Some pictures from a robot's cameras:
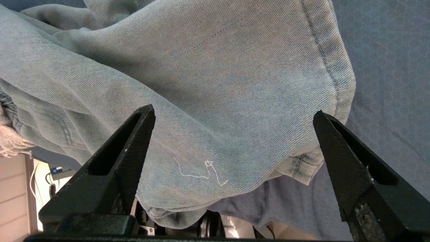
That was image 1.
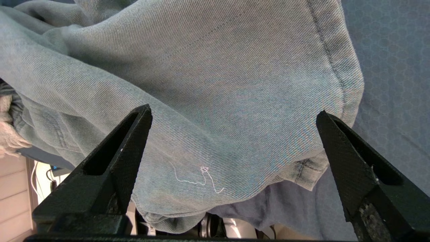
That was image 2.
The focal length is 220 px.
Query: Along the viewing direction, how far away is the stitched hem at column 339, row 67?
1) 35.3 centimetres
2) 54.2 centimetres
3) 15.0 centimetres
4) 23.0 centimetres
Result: 3) 15.0 centimetres
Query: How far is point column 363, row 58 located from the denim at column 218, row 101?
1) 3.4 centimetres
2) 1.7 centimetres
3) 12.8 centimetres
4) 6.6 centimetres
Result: 3) 12.8 centimetres
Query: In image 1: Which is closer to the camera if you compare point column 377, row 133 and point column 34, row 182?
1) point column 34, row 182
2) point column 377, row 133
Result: 2) point column 377, row 133
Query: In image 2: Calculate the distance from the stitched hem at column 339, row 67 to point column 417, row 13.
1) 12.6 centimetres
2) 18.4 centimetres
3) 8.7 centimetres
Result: 3) 8.7 centimetres
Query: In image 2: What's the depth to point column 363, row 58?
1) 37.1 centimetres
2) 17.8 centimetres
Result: 2) 17.8 centimetres
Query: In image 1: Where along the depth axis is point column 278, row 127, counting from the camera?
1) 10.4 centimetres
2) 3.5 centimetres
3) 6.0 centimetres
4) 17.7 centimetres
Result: 4) 17.7 centimetres
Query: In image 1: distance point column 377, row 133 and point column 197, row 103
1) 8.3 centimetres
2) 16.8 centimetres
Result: 2) 16.8 centimetres
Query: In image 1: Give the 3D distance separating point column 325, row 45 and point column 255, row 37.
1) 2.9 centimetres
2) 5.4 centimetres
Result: 2) 5.4 centimetres
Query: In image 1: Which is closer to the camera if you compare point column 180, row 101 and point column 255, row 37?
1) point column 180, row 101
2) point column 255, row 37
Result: 2) point column 255, row 37
